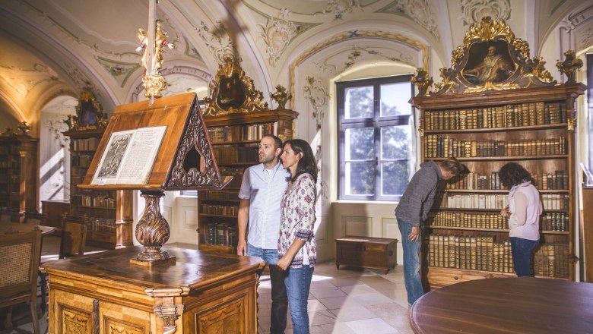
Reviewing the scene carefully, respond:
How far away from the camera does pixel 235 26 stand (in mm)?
6008

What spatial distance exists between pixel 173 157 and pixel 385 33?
15.7 ft

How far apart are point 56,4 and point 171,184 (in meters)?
6.43

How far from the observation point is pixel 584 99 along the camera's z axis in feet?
18.5

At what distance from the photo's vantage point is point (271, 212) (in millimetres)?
2979

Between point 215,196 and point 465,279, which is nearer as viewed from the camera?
point 465,279

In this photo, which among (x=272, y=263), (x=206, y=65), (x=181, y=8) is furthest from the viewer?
(x=206, y=65)

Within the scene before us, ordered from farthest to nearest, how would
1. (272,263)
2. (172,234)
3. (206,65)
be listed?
(172,234), (206,65), (272,263)

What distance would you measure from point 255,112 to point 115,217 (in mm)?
4282

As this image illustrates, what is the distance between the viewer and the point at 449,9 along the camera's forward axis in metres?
4.89

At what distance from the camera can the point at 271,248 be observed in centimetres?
290

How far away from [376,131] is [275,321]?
4821mm

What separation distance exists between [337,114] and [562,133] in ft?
11.9

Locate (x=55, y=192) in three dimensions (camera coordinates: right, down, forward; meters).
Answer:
(-6.32, 0.67, 10.82)

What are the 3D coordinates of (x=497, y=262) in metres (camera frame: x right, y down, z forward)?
(2.33, 1.11, 4.79)

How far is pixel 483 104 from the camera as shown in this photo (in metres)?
4.84

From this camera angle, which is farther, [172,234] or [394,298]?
[172,234]

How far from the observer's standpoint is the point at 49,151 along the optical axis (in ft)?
34.6

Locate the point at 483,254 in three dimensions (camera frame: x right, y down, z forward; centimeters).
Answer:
(219, 103, 486)

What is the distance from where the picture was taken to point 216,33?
621cm

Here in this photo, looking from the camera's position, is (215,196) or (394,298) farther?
(215,196)

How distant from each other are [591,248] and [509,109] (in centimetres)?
169

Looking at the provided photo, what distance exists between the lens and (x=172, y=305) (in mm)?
1536
